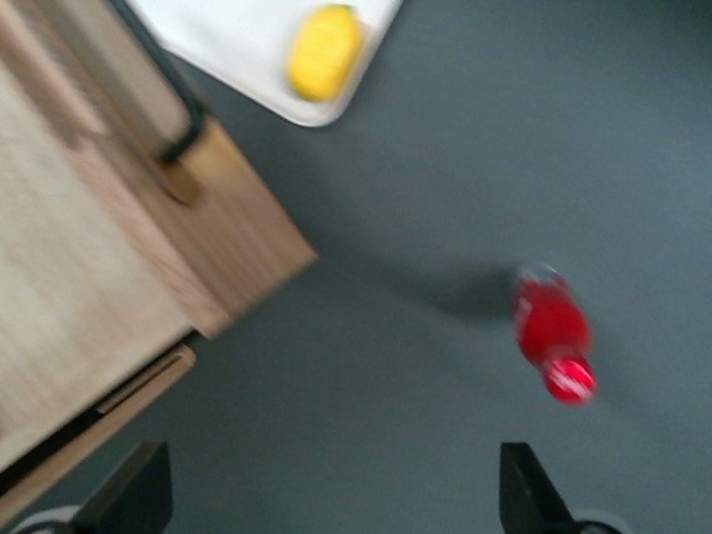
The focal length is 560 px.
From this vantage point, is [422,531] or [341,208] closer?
[341,208]

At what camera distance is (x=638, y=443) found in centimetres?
53.0

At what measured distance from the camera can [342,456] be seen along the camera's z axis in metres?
0.594

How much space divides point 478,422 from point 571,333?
0.207 metres

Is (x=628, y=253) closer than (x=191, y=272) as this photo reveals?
No

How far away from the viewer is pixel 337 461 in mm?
596

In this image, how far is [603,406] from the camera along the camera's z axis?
0.527 m

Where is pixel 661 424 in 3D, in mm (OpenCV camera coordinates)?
(287, 148, 521)

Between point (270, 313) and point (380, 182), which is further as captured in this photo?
point (270, 313)

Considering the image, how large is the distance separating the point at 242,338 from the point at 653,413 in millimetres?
405

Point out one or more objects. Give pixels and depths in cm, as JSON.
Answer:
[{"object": "handle", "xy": [155, 48], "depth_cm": 22.7}]

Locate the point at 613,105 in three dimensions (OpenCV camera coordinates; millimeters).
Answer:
(215, -135, 462)

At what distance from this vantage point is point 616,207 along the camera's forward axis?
481 millimetres

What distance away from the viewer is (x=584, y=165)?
0.478 m

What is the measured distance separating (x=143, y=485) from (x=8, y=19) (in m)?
0.183

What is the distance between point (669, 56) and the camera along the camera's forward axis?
0.445 meters

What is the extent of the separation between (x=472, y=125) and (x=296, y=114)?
0.517ft

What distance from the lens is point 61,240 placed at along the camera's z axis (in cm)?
34.5
